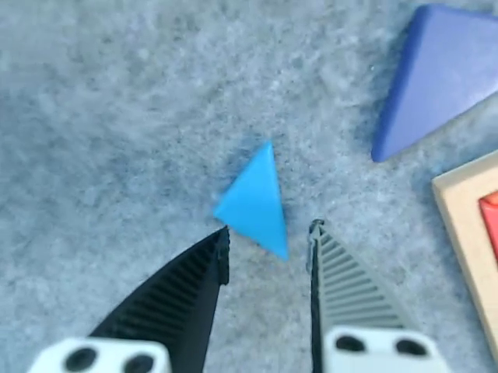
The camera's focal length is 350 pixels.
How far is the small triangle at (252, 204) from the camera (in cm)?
12.7
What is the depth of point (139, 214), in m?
0.134
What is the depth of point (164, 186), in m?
0.128
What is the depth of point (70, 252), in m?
0.141
